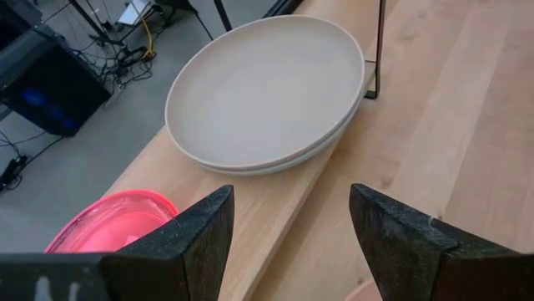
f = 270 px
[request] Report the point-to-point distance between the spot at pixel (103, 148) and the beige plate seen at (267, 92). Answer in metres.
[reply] 1.882 m
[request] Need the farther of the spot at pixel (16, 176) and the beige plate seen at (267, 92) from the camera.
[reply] the spot at pixel (16, 176)
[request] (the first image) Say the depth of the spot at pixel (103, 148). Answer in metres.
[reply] 1.797 m
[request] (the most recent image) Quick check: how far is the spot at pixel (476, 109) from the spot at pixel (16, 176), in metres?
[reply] 2.617 m
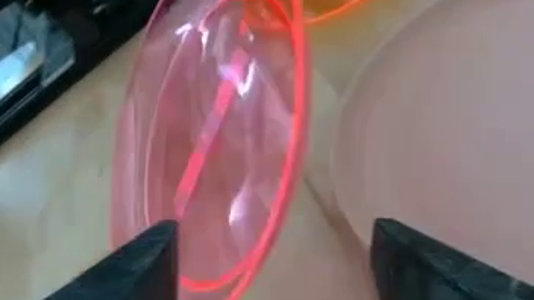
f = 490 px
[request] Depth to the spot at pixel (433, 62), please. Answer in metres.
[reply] 0.282 m
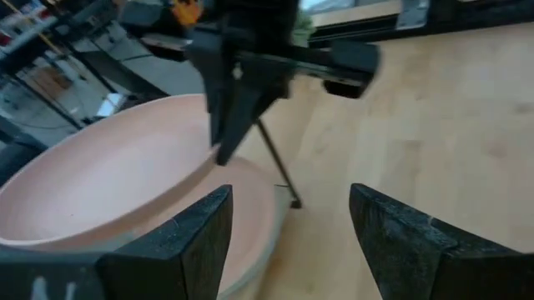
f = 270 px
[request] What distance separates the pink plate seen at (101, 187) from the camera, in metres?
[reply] 0.222 m
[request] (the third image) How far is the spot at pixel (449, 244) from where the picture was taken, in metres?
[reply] 0.060 m
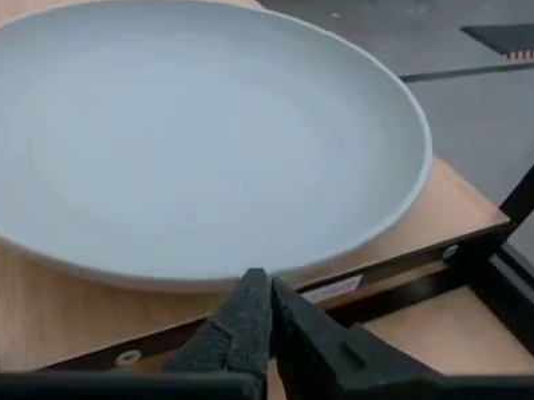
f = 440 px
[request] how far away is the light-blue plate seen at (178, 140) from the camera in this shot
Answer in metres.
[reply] 0.189 m
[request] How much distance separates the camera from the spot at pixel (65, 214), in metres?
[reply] 0.146 m
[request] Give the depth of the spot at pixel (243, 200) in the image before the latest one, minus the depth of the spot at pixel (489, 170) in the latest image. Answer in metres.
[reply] -1.458 m
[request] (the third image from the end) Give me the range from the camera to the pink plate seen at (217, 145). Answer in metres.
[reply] 0.171 m
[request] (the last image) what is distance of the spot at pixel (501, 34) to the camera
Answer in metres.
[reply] 2.928 m
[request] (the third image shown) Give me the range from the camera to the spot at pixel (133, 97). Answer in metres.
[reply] 2.454 m
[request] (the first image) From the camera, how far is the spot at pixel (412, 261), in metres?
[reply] 0.067 m
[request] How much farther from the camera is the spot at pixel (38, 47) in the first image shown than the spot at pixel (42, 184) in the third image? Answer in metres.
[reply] 1.532 m
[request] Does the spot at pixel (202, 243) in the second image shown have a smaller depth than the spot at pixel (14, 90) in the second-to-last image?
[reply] yes
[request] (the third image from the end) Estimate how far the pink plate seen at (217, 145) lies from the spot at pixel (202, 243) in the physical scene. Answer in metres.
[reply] 0.034 m
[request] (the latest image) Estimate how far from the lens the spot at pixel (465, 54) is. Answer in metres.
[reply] 2.641 m
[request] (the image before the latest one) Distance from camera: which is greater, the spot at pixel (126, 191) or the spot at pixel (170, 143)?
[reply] the spot at pixel (170, 143)
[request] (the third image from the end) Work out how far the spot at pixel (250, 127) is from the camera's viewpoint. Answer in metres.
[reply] 0.162 m
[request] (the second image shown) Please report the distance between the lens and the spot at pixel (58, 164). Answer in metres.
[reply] 0.465 m
